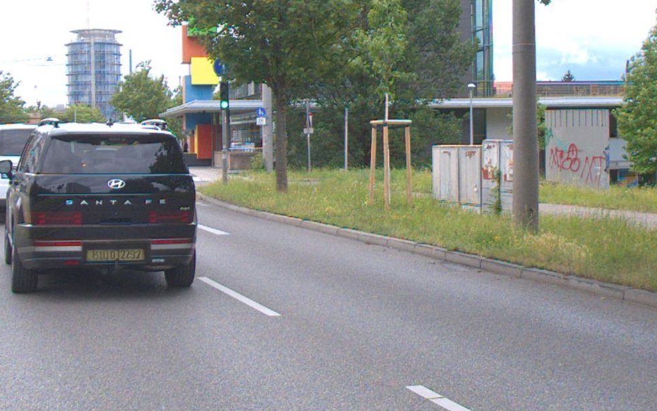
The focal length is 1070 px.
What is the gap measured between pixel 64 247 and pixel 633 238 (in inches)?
305

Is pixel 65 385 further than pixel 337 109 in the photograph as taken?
No

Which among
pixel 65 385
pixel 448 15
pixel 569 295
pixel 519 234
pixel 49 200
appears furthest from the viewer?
pixel 448 15

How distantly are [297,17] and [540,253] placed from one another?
13.4 m

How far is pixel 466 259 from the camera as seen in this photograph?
13914 mm

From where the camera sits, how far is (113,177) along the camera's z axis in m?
10.0

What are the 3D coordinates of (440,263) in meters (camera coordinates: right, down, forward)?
(1.45, 0.70, 13.87)

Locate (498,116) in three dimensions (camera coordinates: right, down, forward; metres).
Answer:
(10.58, -5.28, 66.74)

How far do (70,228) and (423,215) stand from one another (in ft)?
29.9

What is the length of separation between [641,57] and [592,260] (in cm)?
4015

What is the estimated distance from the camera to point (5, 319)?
9.54 m

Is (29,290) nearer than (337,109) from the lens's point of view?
Yes

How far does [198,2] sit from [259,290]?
56.6ft

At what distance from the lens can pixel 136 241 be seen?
10170mm

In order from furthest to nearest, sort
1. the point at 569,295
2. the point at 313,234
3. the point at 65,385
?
the point at 313,234 → the point at 569,295 → the point at 65,385

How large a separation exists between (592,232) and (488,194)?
5130 mm

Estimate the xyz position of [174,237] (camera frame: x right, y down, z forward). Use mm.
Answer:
(-1475, 291, 10276)

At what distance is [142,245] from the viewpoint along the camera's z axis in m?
10.3

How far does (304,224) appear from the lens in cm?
2020

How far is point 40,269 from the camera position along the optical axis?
10.0 m

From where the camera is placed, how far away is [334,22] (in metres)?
29.4

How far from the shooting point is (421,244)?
605 inches

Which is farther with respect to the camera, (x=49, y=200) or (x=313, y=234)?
(x=313, y=234)
